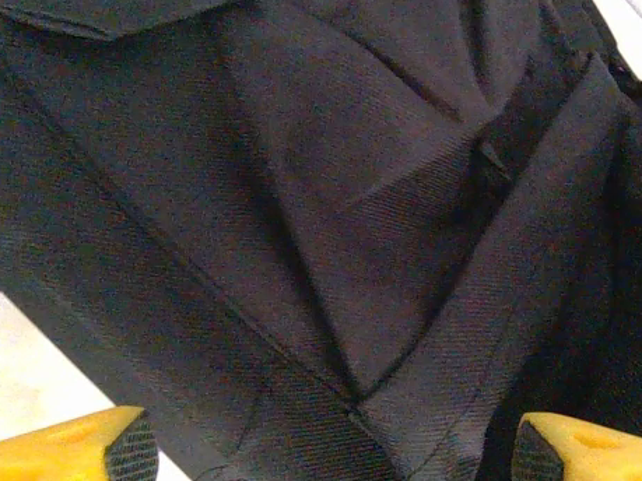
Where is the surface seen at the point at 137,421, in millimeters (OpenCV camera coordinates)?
(-29, 29, 87)

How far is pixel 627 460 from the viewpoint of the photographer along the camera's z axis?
0.072 meters

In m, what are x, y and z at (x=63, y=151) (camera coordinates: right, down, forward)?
(-0.065, -0.023, 0.140)

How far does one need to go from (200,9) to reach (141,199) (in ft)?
0.197

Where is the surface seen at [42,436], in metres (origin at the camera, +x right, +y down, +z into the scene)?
(-0.040, 0.028, 0.080)

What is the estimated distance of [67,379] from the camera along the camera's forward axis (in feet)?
0.728

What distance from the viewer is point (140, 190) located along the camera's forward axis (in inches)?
5.73

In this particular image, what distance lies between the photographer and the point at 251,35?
168mm

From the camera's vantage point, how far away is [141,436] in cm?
8.9

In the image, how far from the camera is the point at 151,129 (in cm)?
15.1

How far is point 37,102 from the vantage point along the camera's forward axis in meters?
0.139

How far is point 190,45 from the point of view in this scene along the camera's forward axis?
163 millimetres

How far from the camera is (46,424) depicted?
216 mm
